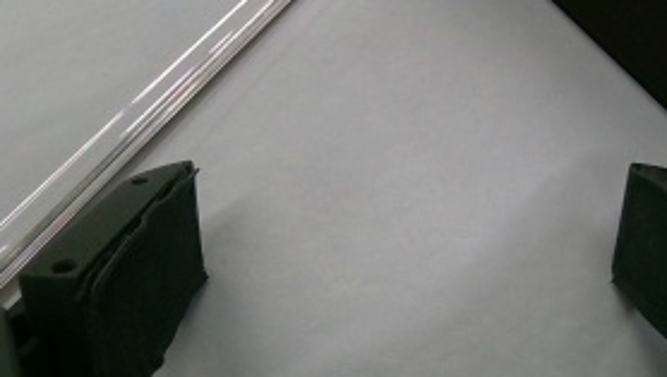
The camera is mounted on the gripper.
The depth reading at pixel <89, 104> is 122 millimetres.
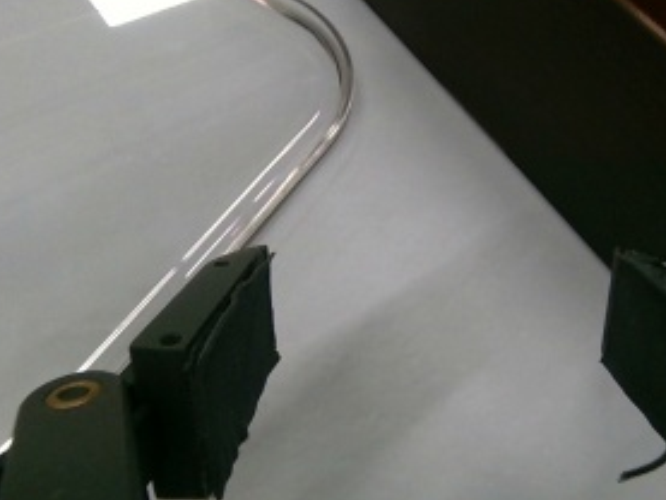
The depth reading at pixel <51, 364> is 134 millimetres.
